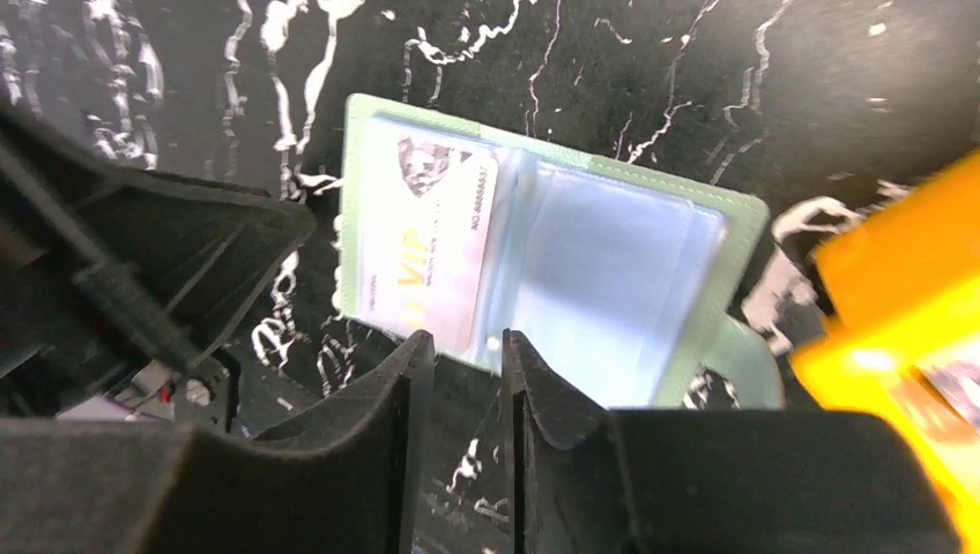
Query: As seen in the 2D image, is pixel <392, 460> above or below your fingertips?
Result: Below.
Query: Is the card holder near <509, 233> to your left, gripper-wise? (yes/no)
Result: No.
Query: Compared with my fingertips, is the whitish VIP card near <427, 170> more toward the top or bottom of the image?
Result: Top.
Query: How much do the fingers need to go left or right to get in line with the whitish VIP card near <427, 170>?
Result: Left by 16 millimeters.
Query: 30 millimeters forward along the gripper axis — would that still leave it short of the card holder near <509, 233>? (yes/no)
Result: Yes.
